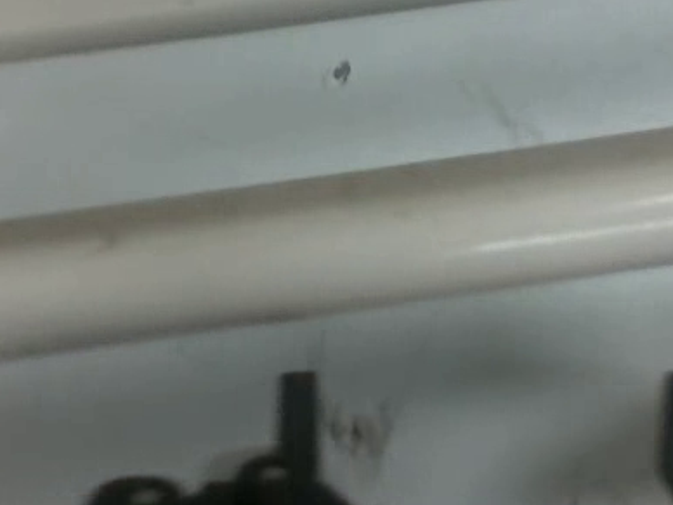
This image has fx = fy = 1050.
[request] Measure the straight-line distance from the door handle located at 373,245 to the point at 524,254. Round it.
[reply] approx. 2 cm
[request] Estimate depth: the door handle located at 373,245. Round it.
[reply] approx. 16 cm
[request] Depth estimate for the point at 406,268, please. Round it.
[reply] approx. 16 cm
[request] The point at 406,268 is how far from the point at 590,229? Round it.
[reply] approx. 3 cm
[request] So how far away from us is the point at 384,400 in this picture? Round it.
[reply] approx. 27 cm
